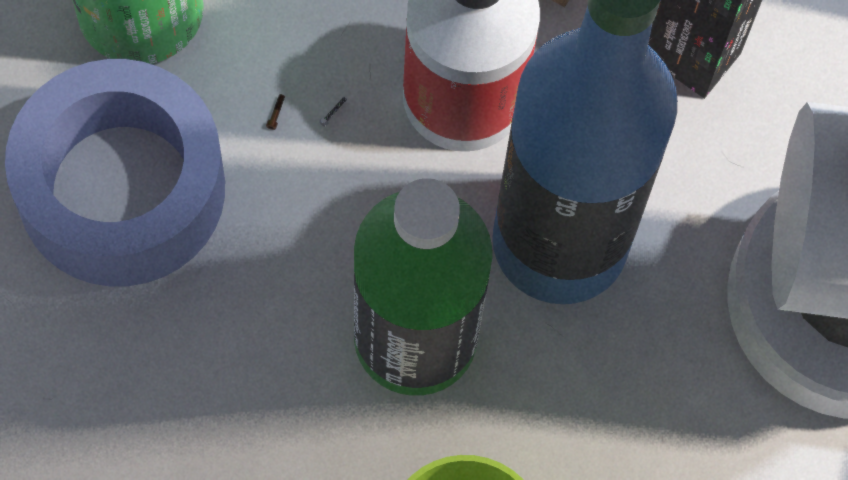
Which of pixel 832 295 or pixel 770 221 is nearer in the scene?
pixel 832 295

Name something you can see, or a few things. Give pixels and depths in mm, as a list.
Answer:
- bolt (275, 113): 1174 mm

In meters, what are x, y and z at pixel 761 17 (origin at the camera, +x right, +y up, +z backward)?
(0.196, 0.129, -1.211)

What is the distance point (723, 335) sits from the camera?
1142 mm

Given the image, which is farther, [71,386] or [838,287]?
[71,386]

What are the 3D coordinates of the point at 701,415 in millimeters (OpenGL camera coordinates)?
(149, -95, -1125)

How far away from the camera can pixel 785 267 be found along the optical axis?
3.384 ft

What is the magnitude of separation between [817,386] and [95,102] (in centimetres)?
41.6

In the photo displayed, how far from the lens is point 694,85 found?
46.69 inches

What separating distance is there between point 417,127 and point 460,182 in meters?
0.04

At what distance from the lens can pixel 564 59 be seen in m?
0.94

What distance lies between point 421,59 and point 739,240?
0.21 metres

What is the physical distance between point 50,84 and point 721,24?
14.25 inches

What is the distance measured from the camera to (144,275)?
44.50 inches

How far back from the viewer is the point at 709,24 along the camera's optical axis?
111.9cm

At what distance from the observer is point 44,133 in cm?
111.9

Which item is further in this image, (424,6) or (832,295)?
(424,6)

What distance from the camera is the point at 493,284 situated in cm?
114.8
